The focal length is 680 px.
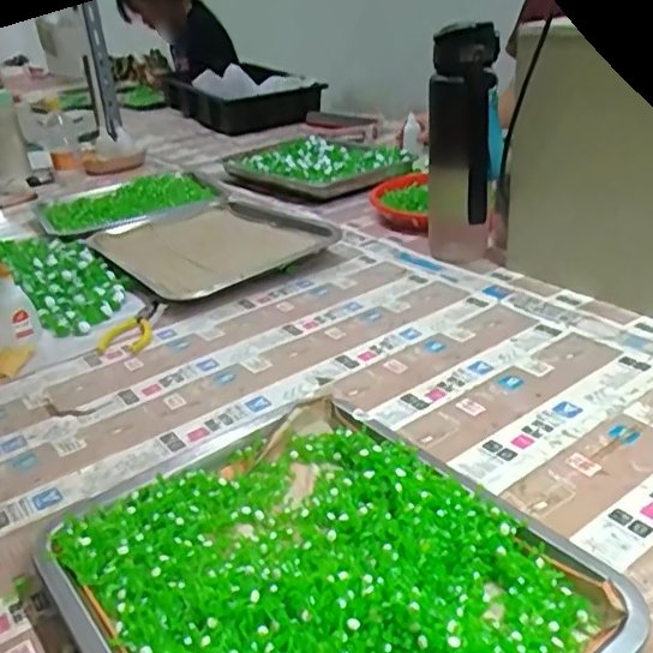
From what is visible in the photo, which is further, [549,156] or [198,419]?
[549,156]

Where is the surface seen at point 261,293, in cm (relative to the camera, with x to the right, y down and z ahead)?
(-8.3, -4.2, 86.2)

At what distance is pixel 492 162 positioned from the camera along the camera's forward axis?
2.665 feet

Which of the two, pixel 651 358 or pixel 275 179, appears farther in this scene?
pixel 275 179

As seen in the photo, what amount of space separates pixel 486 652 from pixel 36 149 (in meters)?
2.02

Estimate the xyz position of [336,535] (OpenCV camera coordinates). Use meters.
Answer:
(0.007, 0.139, 0.449)

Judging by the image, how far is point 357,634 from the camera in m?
0.37

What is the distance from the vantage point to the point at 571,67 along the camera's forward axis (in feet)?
2.31

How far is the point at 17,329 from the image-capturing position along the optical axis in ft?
2.61

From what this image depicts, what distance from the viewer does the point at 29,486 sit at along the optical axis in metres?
0.56

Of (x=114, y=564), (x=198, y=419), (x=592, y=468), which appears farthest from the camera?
(x=198, y=419)

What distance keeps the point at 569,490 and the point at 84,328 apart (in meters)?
0.59

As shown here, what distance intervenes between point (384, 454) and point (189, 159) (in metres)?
1.45

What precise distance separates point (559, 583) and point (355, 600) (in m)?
0.12

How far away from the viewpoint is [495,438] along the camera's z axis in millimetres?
549

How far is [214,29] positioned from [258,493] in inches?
94.91

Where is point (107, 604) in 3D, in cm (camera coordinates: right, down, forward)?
(-13.7, 17.3, 42.2)

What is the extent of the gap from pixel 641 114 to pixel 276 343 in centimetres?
46.5

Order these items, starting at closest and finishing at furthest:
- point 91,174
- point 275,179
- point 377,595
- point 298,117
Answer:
point 377,595, point 275,179, point 91,174, point 298,117

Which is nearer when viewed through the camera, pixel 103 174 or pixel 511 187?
pixel 511 187

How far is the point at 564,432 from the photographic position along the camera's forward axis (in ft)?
1.79

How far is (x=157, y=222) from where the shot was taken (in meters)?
1.18

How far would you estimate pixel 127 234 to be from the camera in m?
1.17
